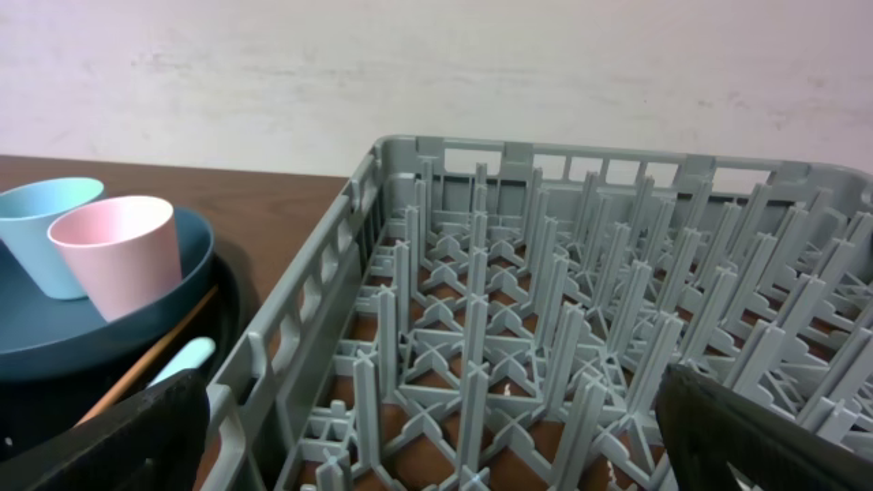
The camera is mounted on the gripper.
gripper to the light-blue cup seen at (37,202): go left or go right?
left
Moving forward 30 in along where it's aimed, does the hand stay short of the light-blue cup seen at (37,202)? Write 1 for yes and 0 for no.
0
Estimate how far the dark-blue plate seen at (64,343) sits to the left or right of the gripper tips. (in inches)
9 in to the left
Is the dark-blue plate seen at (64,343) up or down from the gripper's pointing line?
down
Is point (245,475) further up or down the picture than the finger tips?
down
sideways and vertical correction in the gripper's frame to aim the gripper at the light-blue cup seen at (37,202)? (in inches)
13 in to the left and 2 in down
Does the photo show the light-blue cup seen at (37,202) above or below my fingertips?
above
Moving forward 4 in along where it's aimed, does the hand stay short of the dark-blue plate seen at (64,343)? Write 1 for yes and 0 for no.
1
